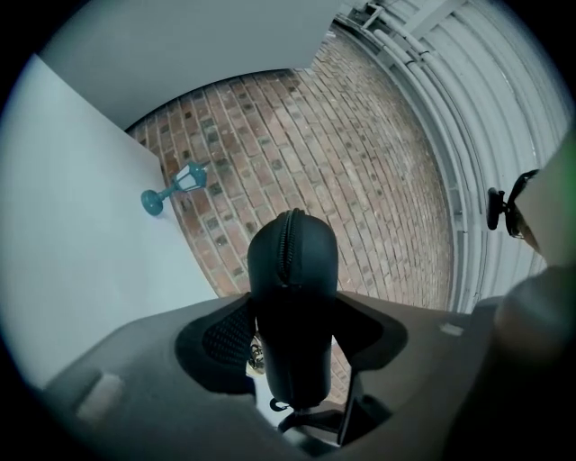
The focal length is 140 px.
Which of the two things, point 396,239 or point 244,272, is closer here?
point 244,272

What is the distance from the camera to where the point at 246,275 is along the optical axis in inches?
17.85

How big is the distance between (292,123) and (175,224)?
1.922 ft

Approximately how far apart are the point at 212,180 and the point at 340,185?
49.3cm

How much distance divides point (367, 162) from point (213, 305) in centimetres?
74.5

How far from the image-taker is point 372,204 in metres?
0.577

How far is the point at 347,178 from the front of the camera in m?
0.545

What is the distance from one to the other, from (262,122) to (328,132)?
11.44 inches

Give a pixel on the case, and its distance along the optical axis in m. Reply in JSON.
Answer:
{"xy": [292, 289], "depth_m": 0.081}

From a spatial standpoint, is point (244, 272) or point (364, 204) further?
point (364, 204)

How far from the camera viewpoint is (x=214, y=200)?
1.404 ft

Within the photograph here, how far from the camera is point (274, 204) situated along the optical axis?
0.476 meters

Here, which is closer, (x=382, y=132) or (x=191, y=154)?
(x=191, y=154)

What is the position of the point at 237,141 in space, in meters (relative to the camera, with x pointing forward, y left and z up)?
(0.440, 0.198, 0.312)

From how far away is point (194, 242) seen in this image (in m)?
0.412

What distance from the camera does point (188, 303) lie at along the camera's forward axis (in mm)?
269

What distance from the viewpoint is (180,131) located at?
384 millimetres

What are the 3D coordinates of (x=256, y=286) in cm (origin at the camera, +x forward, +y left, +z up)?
(9.3, 2.4, -4.5)
